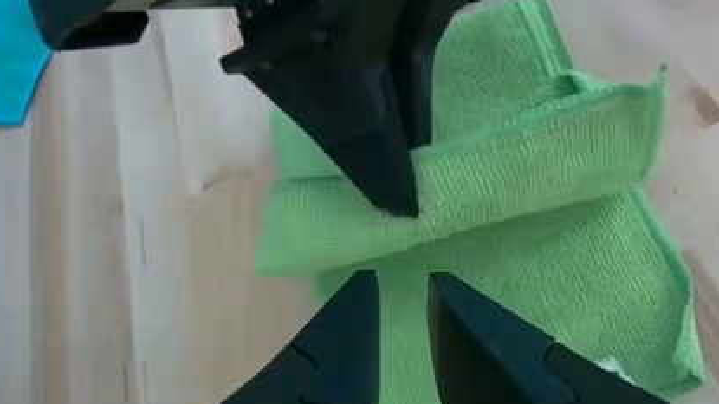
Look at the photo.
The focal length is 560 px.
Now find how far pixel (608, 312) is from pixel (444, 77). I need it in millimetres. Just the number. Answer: 144
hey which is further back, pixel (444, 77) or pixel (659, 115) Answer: pixel (444, 77)
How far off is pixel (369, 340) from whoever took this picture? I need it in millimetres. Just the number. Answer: 76
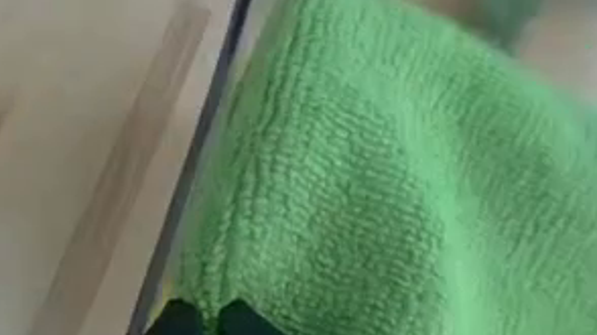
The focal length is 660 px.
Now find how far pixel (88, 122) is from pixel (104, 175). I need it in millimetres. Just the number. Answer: 17
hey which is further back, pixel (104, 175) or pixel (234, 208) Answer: pixel (104, 175)
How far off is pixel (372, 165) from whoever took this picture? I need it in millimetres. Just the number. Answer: 116
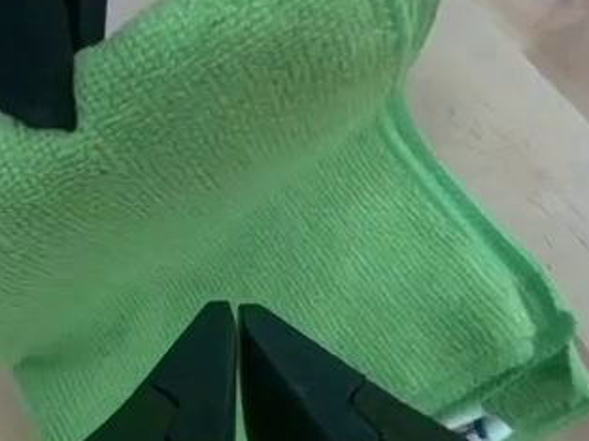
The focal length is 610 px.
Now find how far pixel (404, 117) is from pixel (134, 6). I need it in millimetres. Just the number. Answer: 119
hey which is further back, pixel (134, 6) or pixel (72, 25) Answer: pixel (134, 6)
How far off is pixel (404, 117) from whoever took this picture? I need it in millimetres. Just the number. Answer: 211
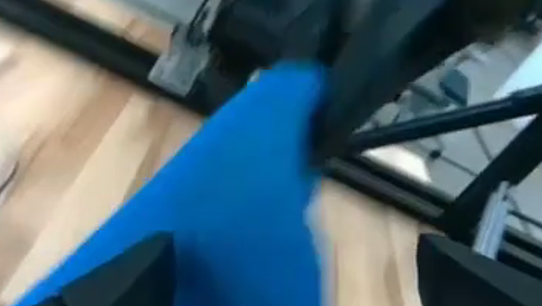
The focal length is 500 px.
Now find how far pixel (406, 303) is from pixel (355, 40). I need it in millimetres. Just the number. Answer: 456
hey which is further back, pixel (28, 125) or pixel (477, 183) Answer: pixel (477, 183)
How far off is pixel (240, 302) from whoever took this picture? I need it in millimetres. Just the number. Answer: 108
